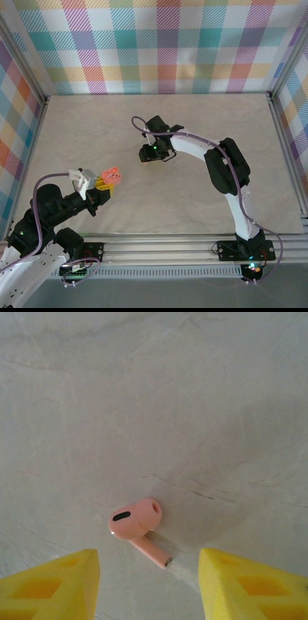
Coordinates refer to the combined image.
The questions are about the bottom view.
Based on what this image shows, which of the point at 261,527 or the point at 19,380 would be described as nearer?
the point at 261,527

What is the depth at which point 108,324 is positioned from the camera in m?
0.11

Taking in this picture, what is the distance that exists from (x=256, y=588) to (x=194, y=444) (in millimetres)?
54

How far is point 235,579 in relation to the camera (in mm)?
68

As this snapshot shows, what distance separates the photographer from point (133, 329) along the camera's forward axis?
0.10m

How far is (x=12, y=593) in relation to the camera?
0.06 m

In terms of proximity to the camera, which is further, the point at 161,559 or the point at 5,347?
the point at 5,347

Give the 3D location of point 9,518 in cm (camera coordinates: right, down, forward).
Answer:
(-8.7, 3.2, 14.8)

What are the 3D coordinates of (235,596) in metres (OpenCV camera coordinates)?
(0.019, 0.031, 0.060)

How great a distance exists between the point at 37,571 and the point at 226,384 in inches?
3.50

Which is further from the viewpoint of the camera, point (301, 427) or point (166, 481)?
point (166, 481)

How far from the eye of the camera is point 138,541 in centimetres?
11.2

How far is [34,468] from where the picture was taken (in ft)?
0.44

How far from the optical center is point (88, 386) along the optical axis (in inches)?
4.56

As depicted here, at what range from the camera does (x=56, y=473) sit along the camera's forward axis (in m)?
0.13

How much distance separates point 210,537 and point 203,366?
2.66 inches

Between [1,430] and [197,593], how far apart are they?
0.13 metres
